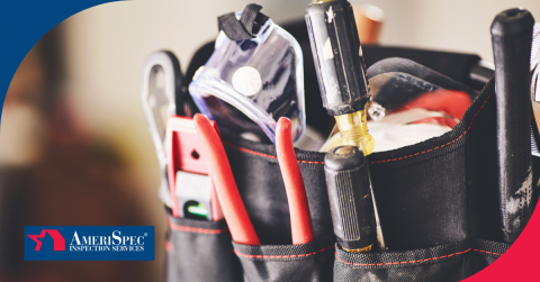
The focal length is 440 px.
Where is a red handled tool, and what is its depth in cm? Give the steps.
Pixel: (225, 183)
Endpoints: (199, 114), (248, 244)
Size in pixels = √((248 - 199)² + (244 - 114)²) = 139 px
Physical size ≈ 10.5 cm
Distance = focal length · physical size / size in pixels = 440 · 10.5 / 139 = 33.2 cm
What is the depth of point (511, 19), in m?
0.250
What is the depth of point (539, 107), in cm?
31.3
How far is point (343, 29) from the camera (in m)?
0.288
